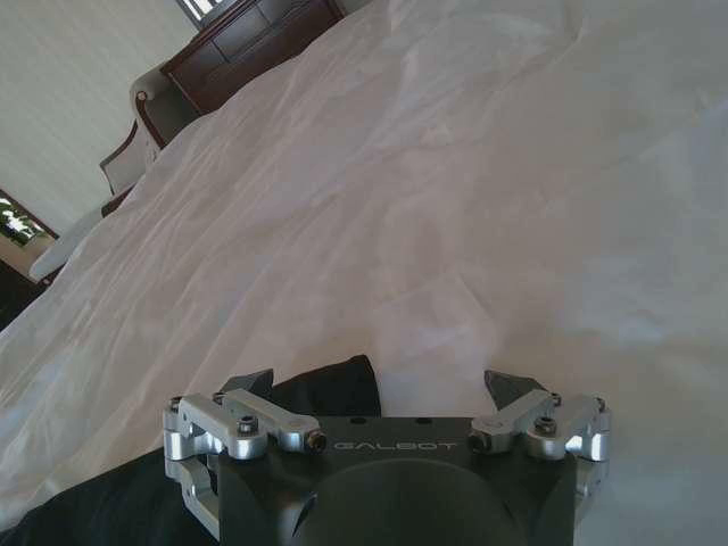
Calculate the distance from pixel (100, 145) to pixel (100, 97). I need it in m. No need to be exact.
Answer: 0.4 m
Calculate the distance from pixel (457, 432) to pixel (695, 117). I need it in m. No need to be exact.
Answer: 0.2 m
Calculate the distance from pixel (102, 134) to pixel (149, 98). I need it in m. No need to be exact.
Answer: 1.1 m
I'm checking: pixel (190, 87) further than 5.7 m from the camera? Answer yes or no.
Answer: No
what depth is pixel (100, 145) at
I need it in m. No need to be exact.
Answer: 3.5 m
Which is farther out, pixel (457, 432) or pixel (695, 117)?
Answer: Pixel (695, 117)
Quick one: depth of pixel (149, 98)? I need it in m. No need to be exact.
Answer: 2.6 m
